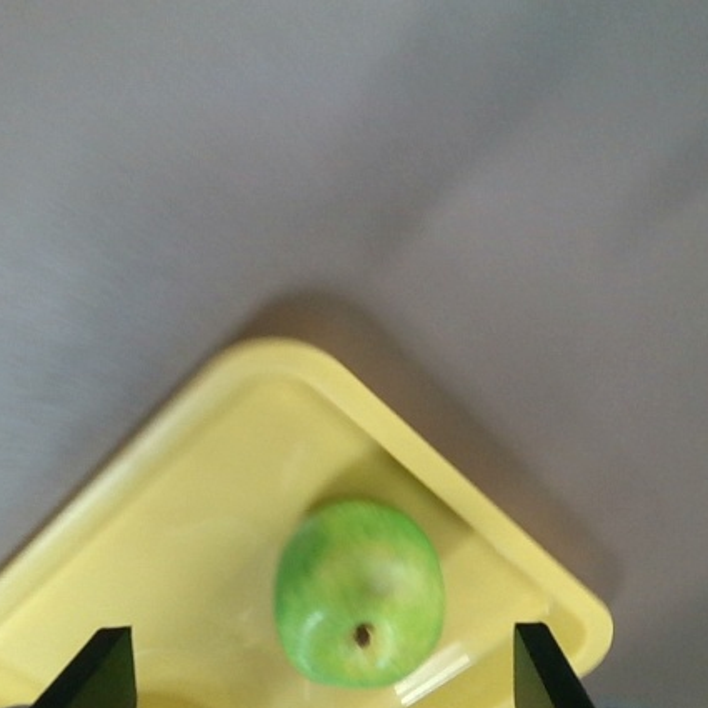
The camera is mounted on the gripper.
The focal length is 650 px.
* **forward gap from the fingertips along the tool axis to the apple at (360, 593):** 0.111 m
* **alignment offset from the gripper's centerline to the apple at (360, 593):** 0.009 m right and 0.036 m down
